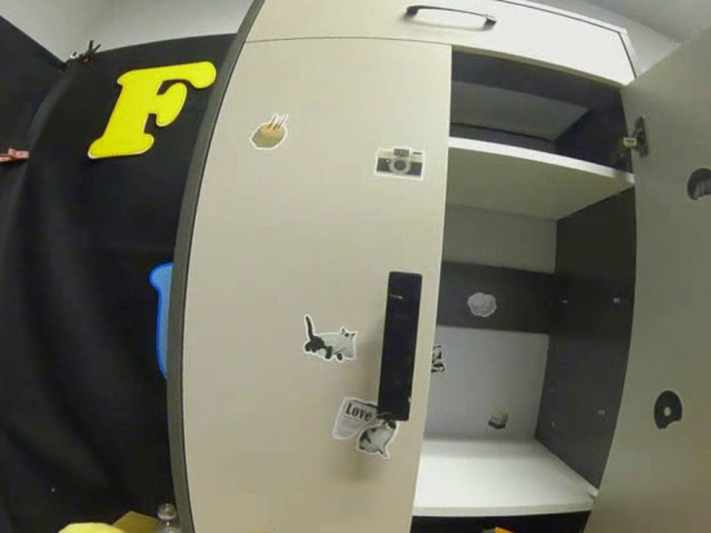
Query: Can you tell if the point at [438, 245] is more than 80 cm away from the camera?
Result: No
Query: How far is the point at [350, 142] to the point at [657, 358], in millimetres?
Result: Approximately 401 mm.
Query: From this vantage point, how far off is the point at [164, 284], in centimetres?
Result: Around 79.5 cm.
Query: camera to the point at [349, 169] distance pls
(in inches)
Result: 16.1 in from the camera.
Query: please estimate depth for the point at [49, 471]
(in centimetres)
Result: It's about 70.0 cm away.
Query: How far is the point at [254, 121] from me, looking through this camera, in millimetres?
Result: 429 mm from the camera.
